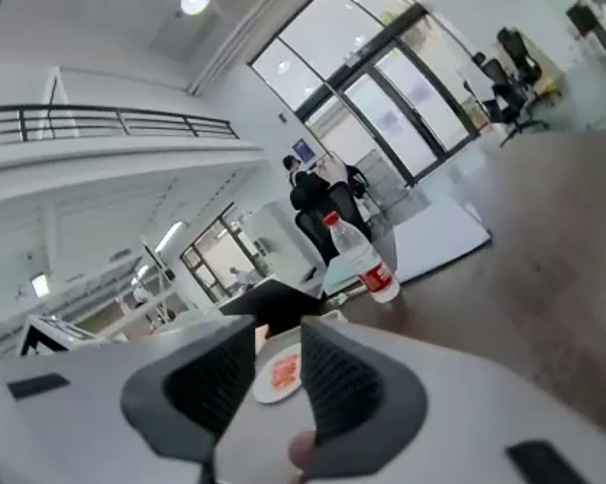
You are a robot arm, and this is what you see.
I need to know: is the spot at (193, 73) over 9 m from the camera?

no

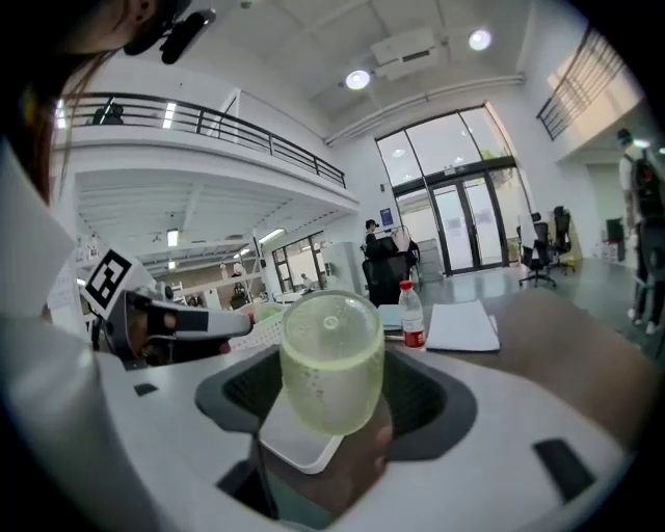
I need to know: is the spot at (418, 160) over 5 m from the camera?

no

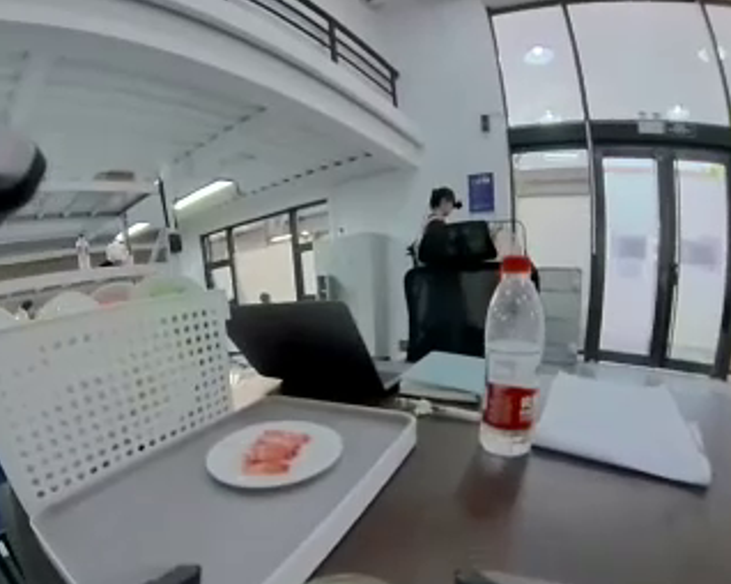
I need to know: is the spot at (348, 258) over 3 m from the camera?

yes

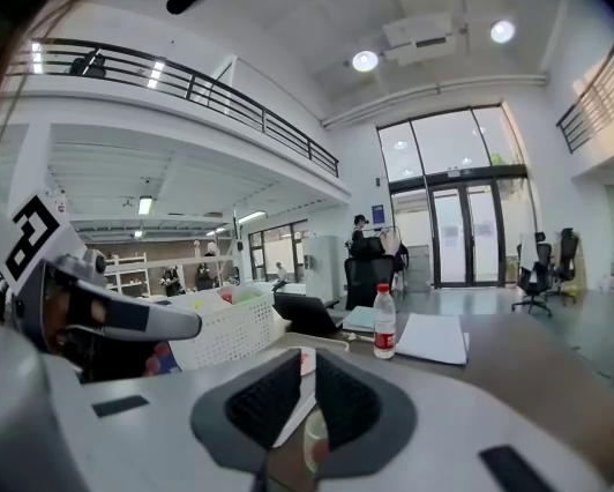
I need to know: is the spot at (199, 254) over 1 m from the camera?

yes

